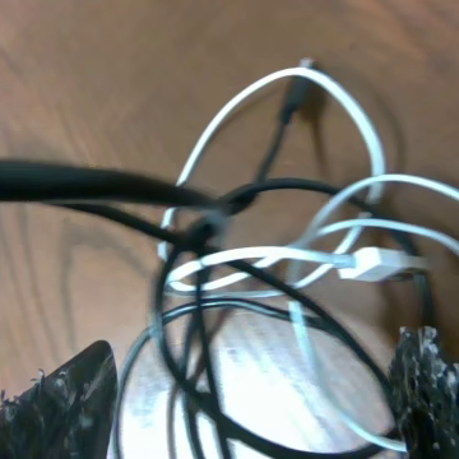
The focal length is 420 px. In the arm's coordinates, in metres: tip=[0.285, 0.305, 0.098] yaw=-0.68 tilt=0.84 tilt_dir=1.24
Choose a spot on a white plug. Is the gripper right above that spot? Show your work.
White plug: at (379, 262)
Spot straight below the gripper: (329, 379)
Error right in the picture ≈ 0.029 m
Error up in the picture ≈ 0.045 m
Picture right, in the arm's axes = (cos(yaw), sin(yaw)) = (cos(-0.68), sin(-0.68)) = (0.778, -0.629)
Picture up, in the arm's axes = (-sin(yaw), cos(yaw)) = (0.629, 0.778)
Move = error right × picture right + error up × picture up = 0.029 × (0.778, -0.629) + 0.045 × (0.629, 0.778) = (0.051, 0.017) m
Goal = tip + move = (0.285, 0.305) + (0.051, 0.017) = (0.336, 0.322) m
Length of the move = √(0.051² + 0.017²) = 0.054 m
Lined up (within 0.02 m)? 0.054 ≥ 0.02, so no
